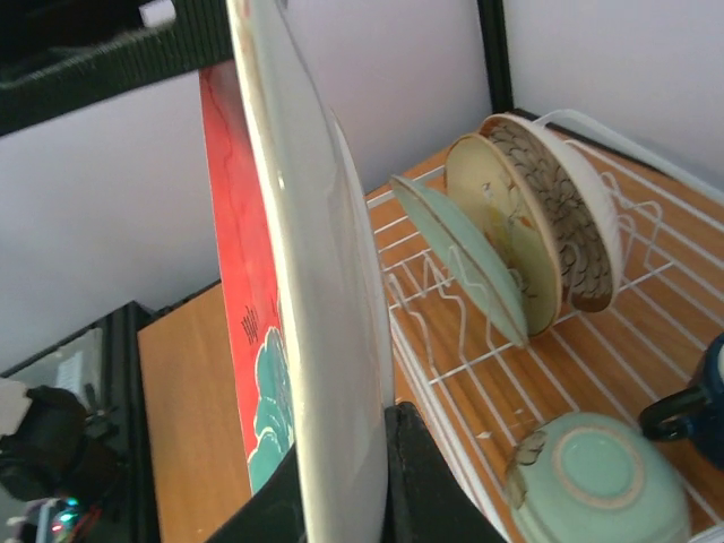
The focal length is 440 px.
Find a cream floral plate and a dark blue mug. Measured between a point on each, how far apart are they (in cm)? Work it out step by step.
Cream floral plate: at (483, 183), depth ≈ 41.9 cm
Dark blue mug: at (690, 413), depth ≈ 29.5 cm
Difference across the image ≈ 20.7 cm
Depth difference = 41.9 - 29.5 = 12.4 cm
Total distance = sqrt(difference across the image^2 + depth difference^2) = sqrt(20.7^2 + 12.4^2) = 24.1 cm
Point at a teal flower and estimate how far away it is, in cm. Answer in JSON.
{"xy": [273, 421], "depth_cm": 17.3}
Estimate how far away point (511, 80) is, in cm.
77.3
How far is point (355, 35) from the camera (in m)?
0.653
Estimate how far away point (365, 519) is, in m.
0.060
